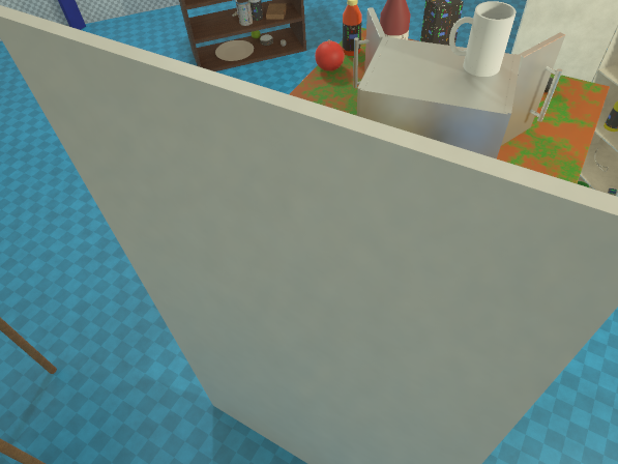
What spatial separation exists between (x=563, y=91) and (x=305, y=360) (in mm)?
1004

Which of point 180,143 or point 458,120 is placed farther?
point 458,120

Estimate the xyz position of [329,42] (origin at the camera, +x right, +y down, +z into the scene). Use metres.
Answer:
(0.058, -0.532, 1.364)

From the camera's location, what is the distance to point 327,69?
1.390m

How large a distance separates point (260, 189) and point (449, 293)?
24.9 cm

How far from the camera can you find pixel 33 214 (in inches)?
92.75

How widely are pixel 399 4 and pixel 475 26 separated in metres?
0.366

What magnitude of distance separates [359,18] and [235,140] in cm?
101.0

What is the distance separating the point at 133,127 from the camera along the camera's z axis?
63.4 cm

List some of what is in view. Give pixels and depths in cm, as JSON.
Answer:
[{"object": "mug", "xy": [486, 37], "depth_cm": 88.0}, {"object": "box", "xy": [440, 18], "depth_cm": 128.2}, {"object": "bottle", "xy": [351, 26], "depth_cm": 138.9}]

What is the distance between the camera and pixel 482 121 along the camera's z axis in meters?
0.891

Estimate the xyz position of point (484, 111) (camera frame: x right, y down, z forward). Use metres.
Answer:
(0.318, -0.218, 0.873)

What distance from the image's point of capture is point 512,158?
1144 mm

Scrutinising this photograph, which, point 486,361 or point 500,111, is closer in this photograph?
point 486,361

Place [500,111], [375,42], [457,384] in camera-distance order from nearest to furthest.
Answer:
[457,384], [500,111], [375,42]

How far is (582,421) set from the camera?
161.8cm

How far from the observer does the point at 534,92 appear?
110.1cm

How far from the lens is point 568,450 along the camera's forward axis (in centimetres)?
156.4
